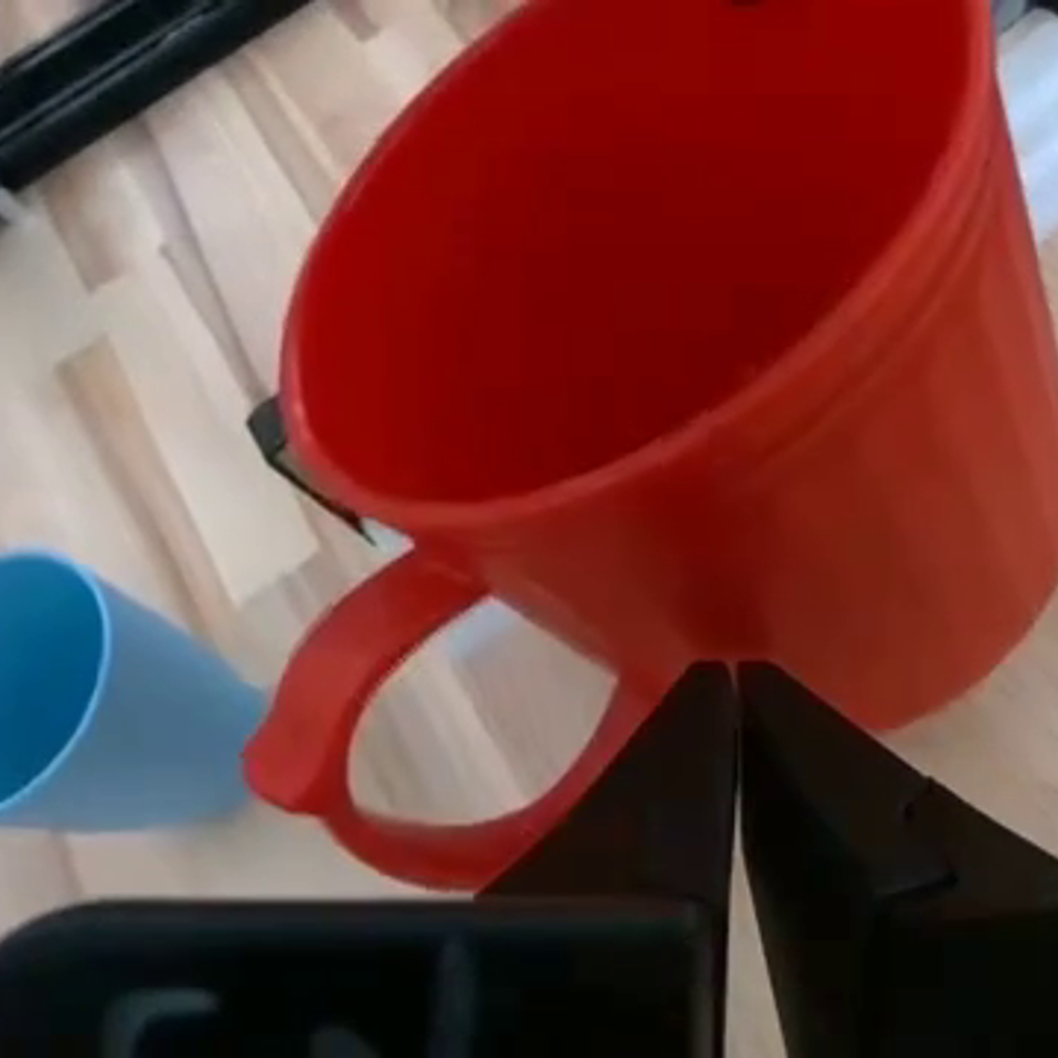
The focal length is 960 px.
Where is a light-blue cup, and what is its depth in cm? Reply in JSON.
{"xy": [95, 709], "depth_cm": 25.6}
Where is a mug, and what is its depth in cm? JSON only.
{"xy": [756, 471], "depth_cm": 8.9}
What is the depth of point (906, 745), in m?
0.168
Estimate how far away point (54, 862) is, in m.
0.352
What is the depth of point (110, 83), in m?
0.509
